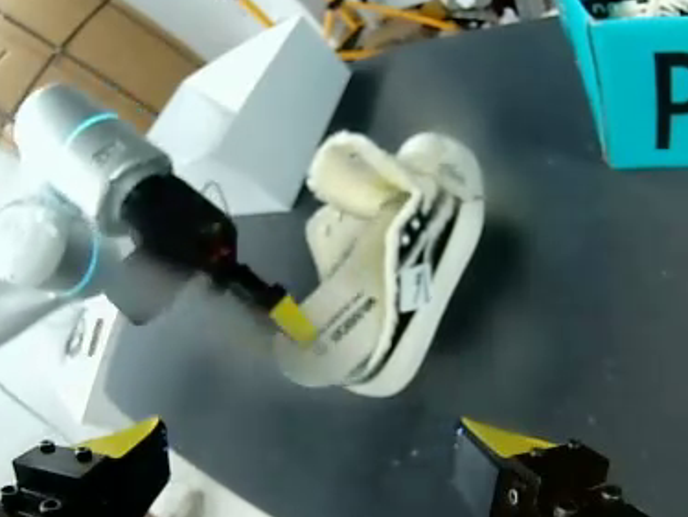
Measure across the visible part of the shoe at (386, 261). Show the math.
Real span: about 13.3 cm
Opposite edges: (309, 247), (461, 276)
Apparent span = sqrt((461 - 309)^2 + (276 - 247)^2) = 155 px
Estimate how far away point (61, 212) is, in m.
0.310
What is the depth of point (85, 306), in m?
1.365
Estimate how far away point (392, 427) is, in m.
0.313
